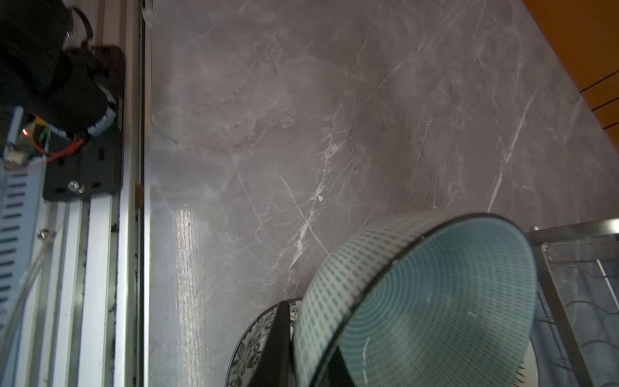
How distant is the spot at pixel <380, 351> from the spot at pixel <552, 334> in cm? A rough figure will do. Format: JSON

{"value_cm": 30}

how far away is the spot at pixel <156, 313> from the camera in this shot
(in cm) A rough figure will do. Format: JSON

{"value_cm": 22}

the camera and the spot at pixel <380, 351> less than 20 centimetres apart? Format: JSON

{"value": true}

